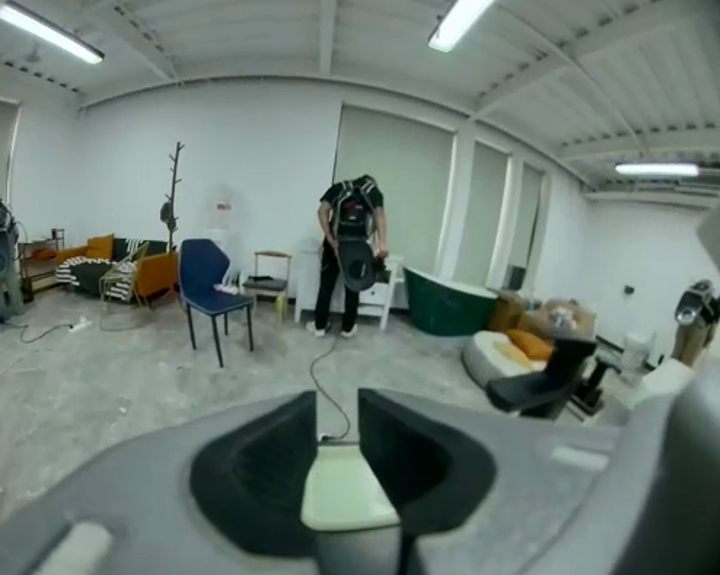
(1) Give me the depth of the spot at pixel (417, 172). Answer in a sentence.
Solution: The camera is 2.68 m from the spot at pixel (417, 172).
(2) What's the range from the camera to the spot at pixel (279, 238)? Answer in a sentence.
Solution: The camera is 2.45 m from the spot at pixel (279, 238).
(3) Please verify whether the lens is less than 3 m from the spot at pixel (458, 392). True or false?
Solution: True
(4) Compute the depth of the spot at pixel (194, 213) in camera coordinates. Tell me briefly.
Solution: Maybe 2.14 m.
(5) If you stretched a string from the spot at pixel (458, 392) straight to the spot at pixel (381, 300), how long would it be? Tell me briefly.
Solution: Best guess: 1.15 m.
(6) What's the range from the camera to the spot at pixel (389, 296)? Answer in a sentence.
Solution: That's 2.33 m.
